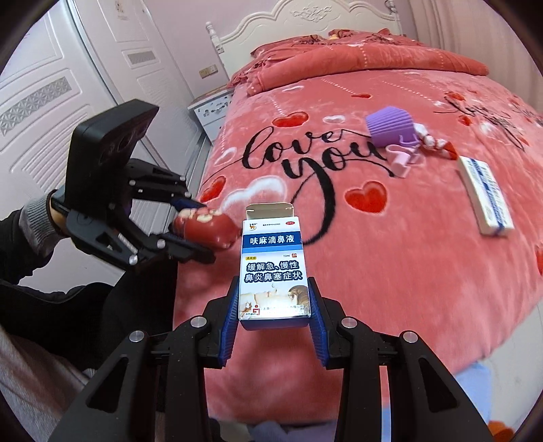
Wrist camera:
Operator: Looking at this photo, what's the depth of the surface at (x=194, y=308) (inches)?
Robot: 8.1 inches.
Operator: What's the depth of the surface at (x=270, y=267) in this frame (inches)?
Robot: 4.5 inches.
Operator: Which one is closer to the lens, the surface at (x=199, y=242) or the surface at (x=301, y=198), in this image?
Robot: The surface at (x=199, y=242).
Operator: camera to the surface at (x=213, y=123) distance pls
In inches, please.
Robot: 61.8 inches.
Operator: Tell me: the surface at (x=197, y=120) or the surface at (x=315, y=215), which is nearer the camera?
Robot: The surface at (x=315, y=215).
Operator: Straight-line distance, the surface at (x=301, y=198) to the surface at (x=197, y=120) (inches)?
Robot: 73.2 inches.
